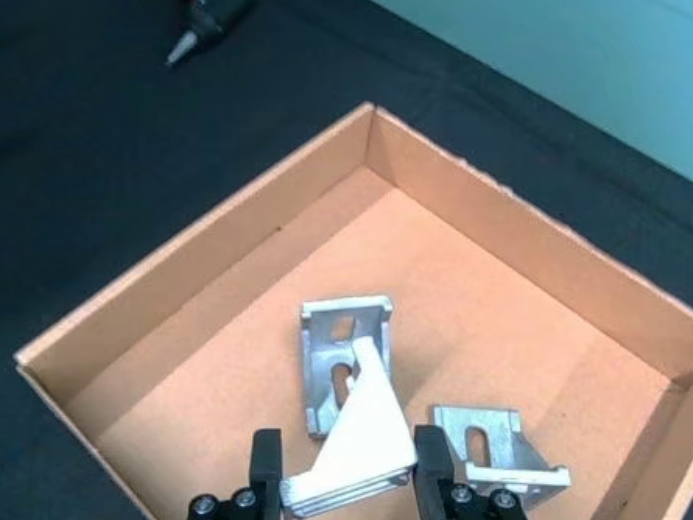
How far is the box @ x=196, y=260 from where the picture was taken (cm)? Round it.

26 centimeters.

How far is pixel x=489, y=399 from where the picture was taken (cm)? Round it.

27 centimeters.

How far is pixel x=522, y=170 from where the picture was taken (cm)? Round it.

35 centimeters.

